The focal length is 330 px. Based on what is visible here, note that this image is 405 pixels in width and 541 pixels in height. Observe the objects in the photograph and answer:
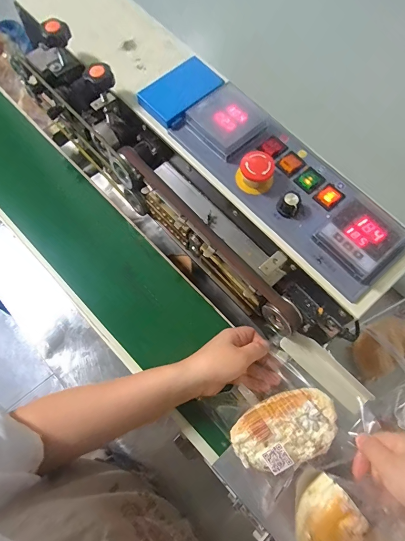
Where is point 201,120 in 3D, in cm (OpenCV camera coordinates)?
(-0.1, -17.9, 44.3)

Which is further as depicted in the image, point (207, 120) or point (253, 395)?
point (207, 120)

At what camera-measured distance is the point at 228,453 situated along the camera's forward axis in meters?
0.385

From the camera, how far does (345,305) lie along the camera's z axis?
370 mm

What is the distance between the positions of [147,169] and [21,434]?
0.359 meters

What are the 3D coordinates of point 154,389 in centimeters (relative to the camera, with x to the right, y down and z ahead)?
(-5.5, 13.7, 35.6)

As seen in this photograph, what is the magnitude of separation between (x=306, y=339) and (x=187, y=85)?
37.8cm

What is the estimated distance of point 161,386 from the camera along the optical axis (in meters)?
0.358

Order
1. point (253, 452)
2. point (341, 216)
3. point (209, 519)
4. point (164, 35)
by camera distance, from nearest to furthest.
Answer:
point (253, 452) < point (341, 216) < point (164, 35) < point (209, 519)

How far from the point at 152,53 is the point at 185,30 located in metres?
1.081

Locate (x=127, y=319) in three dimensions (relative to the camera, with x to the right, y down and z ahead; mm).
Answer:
(-140, 98, 610)

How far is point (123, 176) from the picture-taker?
497mm

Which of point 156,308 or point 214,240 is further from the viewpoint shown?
point 156,308

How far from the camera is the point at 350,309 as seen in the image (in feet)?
1.205

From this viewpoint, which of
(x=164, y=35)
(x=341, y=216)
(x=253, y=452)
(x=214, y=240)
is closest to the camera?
(x=253, y=452)

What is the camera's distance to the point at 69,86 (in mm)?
512

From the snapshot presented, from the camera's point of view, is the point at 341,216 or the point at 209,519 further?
the point at 209,519

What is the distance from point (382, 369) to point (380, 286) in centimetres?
24.7

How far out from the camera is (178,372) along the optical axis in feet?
1.215

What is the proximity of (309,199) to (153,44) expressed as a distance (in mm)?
322

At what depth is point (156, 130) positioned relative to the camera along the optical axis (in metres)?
0.468

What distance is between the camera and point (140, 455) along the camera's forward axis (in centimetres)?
50.7

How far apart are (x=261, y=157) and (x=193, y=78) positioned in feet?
0.575
